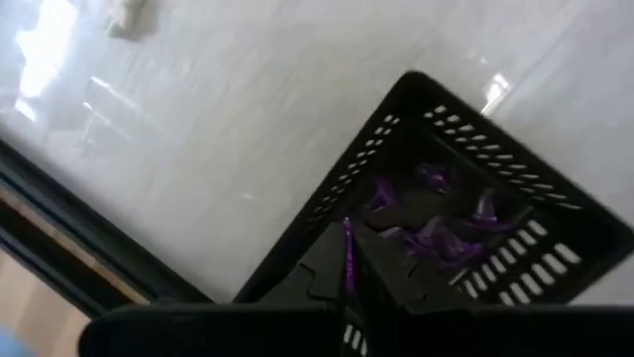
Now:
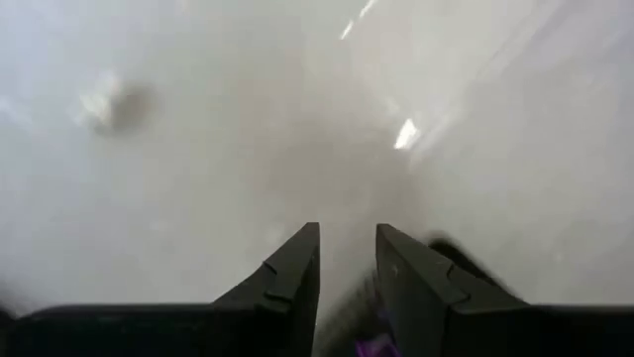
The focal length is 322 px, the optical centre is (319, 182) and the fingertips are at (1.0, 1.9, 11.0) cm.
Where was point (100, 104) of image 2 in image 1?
[121, 12]
